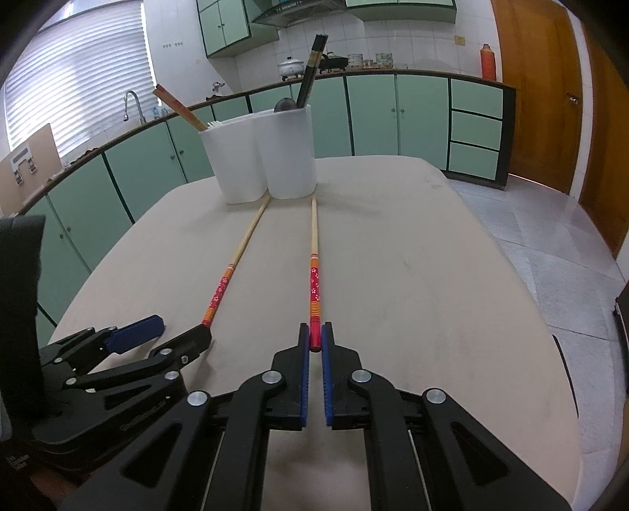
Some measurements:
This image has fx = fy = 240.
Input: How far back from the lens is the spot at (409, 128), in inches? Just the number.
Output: 55.0
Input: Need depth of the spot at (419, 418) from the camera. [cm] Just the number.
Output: 6.1
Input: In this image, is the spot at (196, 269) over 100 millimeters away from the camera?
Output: Yes.
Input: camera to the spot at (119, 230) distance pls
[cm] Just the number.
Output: 115.7
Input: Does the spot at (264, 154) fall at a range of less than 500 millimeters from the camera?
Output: Yes.
